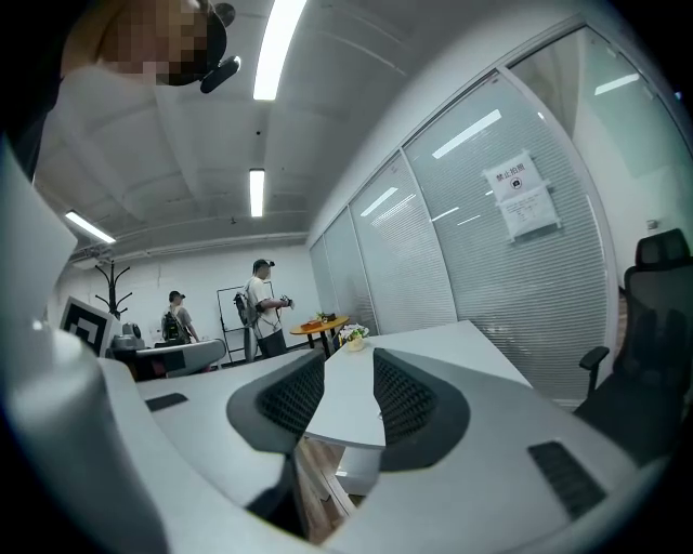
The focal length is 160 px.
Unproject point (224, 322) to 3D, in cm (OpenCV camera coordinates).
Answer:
(-290.4, 119.2, 323.5)

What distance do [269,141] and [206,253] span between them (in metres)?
3.191

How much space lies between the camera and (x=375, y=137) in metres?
1.613

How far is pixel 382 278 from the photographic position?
6.530ft

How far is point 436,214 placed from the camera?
122.0cm

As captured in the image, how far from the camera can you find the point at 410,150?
50.16 inches

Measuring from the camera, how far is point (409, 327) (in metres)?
1.720

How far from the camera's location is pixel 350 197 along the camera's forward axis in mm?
2235

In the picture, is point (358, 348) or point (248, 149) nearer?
point (358, 348)

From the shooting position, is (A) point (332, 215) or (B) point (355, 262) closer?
(B) point (355, 262)

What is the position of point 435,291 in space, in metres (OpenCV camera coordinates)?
(0.785, 0.173, 1.365)

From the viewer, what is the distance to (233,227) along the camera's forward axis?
371.6cm

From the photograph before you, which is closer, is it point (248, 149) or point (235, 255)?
point (248, 149)

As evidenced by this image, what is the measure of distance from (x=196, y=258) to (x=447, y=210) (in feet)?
17.007

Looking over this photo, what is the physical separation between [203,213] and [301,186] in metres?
2.749

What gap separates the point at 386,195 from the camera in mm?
1684

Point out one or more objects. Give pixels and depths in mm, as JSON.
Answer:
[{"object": "table", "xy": [433, 346], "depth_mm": 863}]

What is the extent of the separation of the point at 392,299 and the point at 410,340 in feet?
2.768
